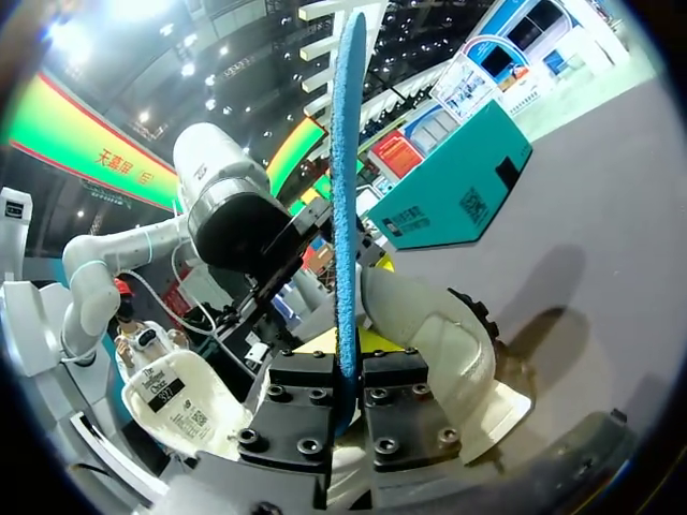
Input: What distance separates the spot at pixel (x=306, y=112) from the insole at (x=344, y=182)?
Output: 8489 millimeters
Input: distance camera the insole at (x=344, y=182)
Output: 71 millimeters
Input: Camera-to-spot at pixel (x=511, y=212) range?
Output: 265 millimeters
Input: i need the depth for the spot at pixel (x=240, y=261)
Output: 172 millimeters
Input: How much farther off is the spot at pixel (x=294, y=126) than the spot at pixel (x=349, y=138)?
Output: 7209 millimeters
